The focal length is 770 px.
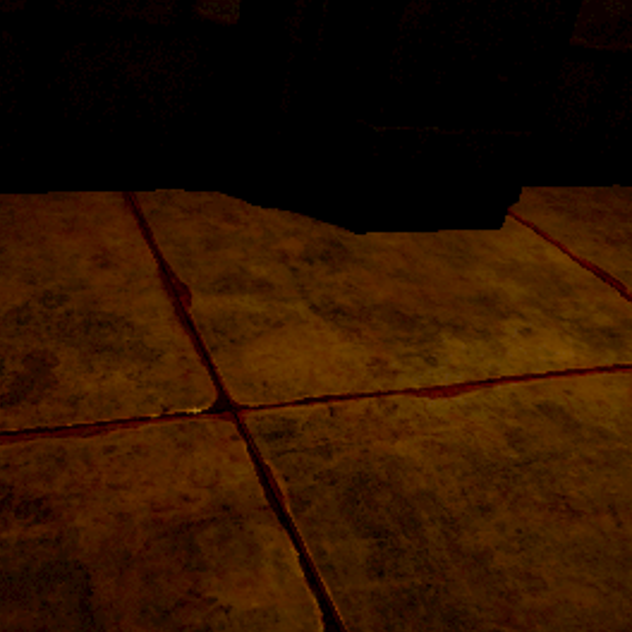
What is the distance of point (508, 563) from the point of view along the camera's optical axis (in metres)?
1.12

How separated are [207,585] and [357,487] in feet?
0.98

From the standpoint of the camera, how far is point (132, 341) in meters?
1.40

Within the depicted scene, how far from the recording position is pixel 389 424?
1332 mm

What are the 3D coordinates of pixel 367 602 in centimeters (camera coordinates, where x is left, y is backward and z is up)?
(-6, -101, -36)

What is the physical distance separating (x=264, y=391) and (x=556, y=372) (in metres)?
0.61

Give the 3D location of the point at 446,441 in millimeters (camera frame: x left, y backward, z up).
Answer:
(-210, -1322, -208)

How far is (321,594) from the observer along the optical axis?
1.00 metres

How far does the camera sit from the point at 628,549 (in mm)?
1187

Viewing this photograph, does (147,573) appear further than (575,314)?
No

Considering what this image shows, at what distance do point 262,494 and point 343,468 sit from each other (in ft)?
0.49

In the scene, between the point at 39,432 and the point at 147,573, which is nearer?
the point at 147,573

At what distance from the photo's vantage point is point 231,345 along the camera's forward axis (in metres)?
1.45

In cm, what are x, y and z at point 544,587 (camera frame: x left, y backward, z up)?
(-30, -109, -36)

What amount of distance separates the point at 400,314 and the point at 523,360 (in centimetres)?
26

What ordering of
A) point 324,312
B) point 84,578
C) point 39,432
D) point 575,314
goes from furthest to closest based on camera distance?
point 575,314, point 324,312, point 39,432, point 84,578

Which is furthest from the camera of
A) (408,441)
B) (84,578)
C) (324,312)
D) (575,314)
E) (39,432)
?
(575,314)

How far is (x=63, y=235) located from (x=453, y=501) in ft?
3.43

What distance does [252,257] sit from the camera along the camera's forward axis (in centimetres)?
178

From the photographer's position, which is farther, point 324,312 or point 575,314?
point 575,314

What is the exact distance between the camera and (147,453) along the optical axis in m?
1.16

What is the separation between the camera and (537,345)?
165 centimetres

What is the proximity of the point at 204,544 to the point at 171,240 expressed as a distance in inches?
35.9
